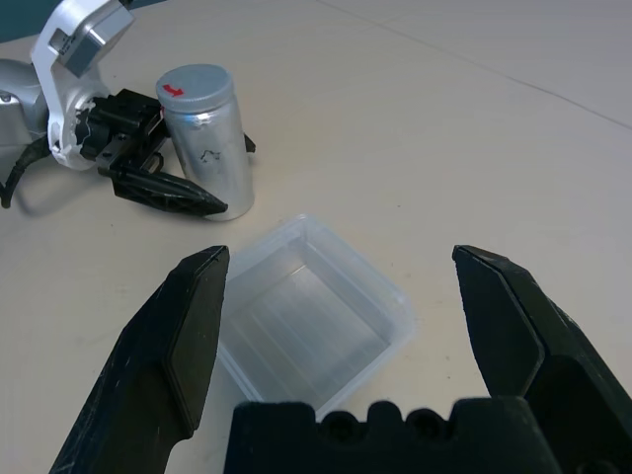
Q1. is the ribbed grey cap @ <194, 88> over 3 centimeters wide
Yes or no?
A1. yes

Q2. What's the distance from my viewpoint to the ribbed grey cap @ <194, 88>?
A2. 25.6 centimeters

